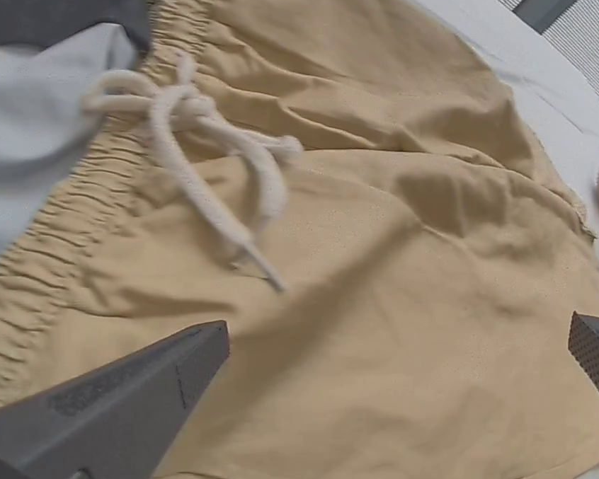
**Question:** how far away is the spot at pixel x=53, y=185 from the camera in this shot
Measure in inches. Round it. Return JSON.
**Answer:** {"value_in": 6}

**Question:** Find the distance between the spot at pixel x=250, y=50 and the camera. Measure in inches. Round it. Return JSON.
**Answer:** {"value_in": 8}

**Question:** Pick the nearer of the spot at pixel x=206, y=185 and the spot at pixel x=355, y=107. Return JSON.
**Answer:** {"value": "spot at pixel x=206, y=185"}

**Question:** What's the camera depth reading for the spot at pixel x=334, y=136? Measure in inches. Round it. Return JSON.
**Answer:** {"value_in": 8}

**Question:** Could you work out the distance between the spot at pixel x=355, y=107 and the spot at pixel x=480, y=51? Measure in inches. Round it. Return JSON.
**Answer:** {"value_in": 16}

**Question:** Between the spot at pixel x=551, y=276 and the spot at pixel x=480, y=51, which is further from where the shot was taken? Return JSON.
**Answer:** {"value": "spot at pixel x=480, y=51"}

